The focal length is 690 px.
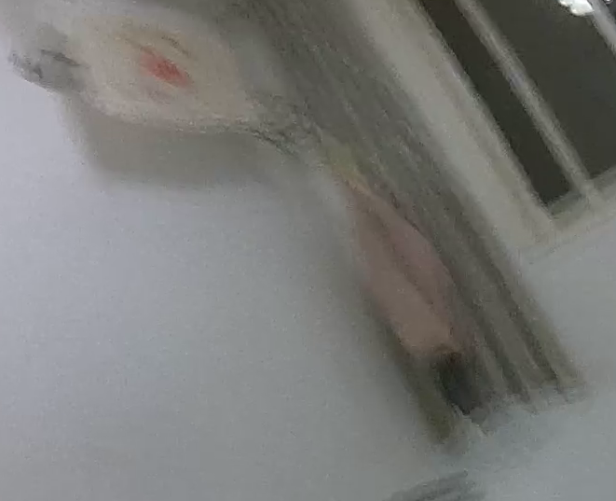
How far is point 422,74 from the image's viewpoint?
2.81 m

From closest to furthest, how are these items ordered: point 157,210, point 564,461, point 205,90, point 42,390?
1. point 564,461
2. point 42,390
3. point 157,210
4. point 205,90

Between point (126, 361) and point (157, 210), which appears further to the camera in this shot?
point (157, 210)

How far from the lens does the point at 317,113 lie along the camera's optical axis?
2.88m

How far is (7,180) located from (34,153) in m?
0.15

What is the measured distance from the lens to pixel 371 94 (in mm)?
2776

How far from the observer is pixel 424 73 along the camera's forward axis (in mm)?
2812

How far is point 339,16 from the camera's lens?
288.5cm

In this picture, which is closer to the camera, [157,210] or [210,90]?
[157,210]

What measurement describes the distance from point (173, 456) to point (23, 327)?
52.0 cm

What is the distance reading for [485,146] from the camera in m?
2.71

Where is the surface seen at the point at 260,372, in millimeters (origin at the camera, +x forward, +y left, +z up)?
(2151, 150, -376)

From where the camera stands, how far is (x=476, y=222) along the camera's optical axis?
2.61 m

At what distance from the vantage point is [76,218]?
199.4cm

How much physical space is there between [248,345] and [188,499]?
0.60 meters

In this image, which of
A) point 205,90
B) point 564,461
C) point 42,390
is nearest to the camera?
point 564,461

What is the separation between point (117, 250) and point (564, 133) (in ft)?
5.70

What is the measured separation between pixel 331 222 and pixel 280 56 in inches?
30.57

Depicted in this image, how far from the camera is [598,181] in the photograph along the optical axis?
8.400 ft

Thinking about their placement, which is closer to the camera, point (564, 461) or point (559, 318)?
point (564, 461)

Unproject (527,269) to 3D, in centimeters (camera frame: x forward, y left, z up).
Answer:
(259.0, -83.7, -5.6)

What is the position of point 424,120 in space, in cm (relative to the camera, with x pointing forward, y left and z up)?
(276.5, -45.2, 53.1)

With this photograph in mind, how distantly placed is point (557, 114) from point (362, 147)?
78.8 centimetres
